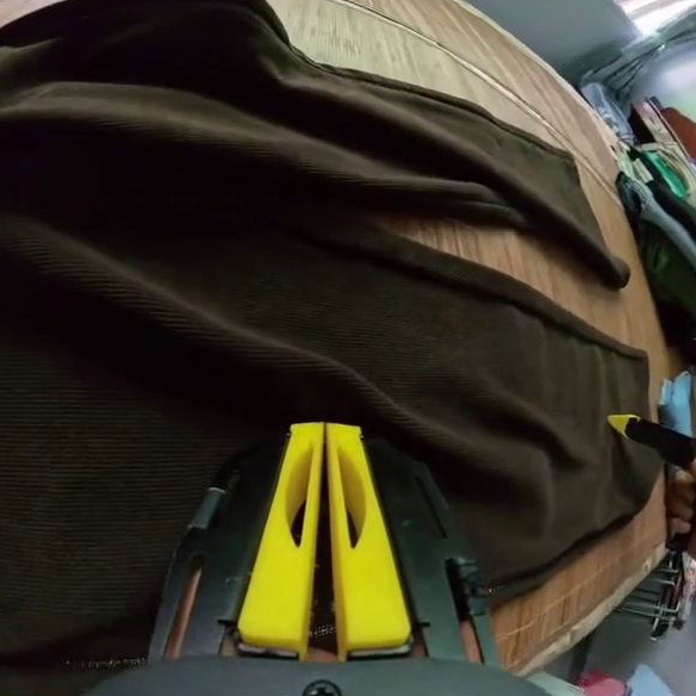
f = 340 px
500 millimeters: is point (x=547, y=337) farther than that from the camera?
No
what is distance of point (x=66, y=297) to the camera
106 millimeters
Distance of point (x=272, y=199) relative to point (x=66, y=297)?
106 millimeters
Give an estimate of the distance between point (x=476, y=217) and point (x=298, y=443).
225 millimeters
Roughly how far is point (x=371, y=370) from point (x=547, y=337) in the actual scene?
182 millimeters
